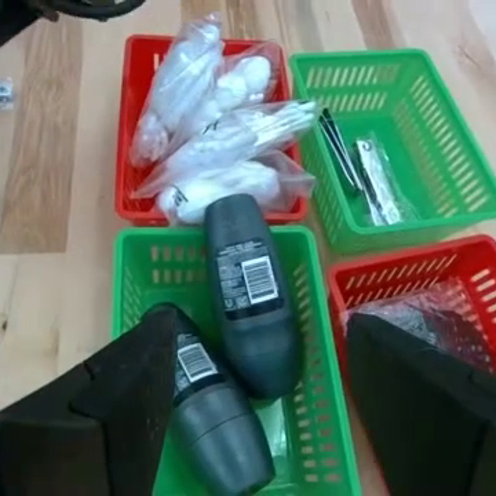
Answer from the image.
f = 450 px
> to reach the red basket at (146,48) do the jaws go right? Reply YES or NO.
NO.
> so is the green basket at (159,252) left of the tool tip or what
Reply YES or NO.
YES.
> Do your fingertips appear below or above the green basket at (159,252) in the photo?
Below.
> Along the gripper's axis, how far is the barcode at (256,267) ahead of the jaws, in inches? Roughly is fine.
5 in.
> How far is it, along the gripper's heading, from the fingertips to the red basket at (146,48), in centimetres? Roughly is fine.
26 cm.
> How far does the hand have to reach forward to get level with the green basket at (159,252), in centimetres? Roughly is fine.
15 cm.
